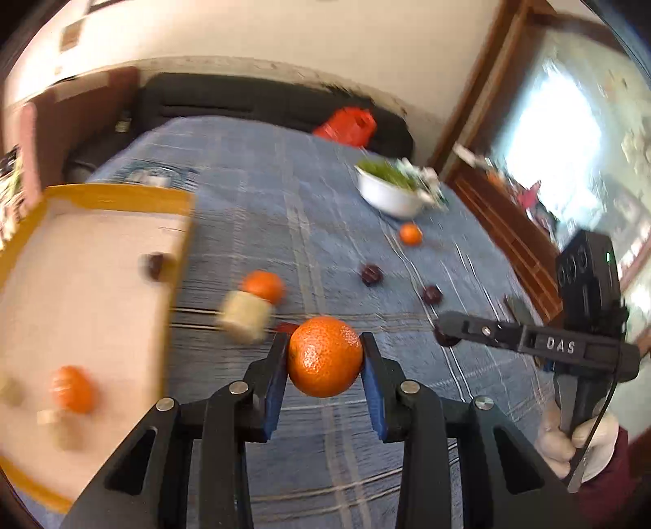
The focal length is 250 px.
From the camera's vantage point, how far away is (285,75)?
48.40 inches

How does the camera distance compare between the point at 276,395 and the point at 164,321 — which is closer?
the point at 276,395

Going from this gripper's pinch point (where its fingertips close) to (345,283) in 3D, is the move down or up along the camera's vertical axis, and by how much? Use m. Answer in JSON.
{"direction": "up", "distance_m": 0.023}

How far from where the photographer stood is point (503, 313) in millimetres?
346

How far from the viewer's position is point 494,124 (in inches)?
43.01

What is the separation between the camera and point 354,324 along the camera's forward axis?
0.245m

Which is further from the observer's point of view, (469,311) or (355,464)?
(469,311)

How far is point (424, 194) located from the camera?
0.437m

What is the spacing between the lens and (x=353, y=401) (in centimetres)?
18.6

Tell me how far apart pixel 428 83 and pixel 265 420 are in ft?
6.815

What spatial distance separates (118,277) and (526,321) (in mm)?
603

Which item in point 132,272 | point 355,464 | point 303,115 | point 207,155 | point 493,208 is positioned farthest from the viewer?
point 303,115

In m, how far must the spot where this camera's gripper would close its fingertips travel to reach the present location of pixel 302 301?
0.116

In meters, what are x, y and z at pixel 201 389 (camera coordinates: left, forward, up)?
(0.090, 0.154, -0.085)

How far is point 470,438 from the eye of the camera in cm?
5.3

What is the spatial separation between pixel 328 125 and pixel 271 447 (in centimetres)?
124.7

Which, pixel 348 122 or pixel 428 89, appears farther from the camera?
pixel 428 89

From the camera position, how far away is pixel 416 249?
1.264ft

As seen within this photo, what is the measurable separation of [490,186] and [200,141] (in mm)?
1264

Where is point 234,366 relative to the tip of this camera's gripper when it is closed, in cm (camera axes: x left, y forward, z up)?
(7.0, 4.7, -3.7)

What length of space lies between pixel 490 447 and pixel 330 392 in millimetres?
67

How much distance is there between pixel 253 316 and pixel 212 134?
0.500 meters

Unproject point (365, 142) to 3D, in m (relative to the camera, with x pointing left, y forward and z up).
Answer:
(-0.184, 1.015, 0.594)

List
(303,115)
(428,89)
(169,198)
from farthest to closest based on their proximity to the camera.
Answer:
(428,89) > (303,115) > (169,198)

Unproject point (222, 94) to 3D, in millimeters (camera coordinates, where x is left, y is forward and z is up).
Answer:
(593, 1093, 1043)

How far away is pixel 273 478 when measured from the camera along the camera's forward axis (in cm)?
12.4

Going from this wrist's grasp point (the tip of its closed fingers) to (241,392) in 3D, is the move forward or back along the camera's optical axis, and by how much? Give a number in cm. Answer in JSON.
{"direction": "back", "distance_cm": 5.8}
